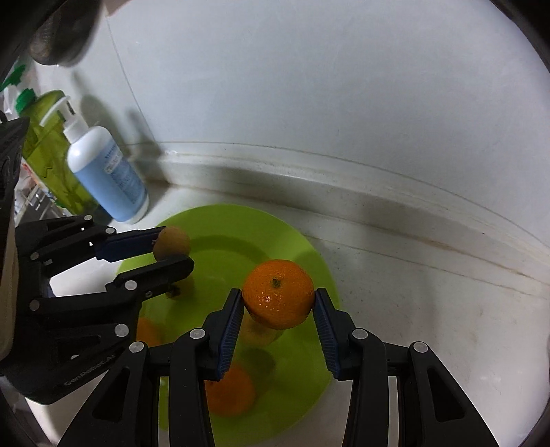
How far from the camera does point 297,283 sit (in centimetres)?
10.7

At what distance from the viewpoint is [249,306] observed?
10.9cm

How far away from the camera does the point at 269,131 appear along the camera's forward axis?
16.8 centimetres

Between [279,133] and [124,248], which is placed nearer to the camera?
[124,248]

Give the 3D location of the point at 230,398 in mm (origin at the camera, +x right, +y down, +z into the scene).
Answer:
(-30, 102, 103)

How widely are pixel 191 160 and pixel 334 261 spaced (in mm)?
188

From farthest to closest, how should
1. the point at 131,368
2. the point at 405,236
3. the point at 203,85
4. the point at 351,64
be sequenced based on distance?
1. the point at 405,236
2. the point at 203,85
3. the point at 351,64
4. the point at 131,368

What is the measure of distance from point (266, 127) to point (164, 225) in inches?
5.55

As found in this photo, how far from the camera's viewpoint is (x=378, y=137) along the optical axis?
13.7 centimetres

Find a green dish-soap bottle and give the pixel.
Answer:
(52, 151)

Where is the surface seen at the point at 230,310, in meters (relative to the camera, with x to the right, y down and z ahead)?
(-0.023, 0.035, 0.096)

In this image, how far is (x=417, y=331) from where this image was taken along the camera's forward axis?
0.482ft

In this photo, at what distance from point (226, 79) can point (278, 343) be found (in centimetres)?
21.2

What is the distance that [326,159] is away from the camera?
0.174 meters

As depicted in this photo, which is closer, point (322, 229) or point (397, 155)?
point (397, 155)

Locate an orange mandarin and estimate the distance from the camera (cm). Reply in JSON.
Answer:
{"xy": [278, 292], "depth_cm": 10.4}

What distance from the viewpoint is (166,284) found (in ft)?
0.364

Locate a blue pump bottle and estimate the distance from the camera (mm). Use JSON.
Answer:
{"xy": [107, 172], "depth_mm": 160}

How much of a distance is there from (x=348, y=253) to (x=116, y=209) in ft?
0.864

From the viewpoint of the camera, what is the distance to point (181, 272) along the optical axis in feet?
0.417
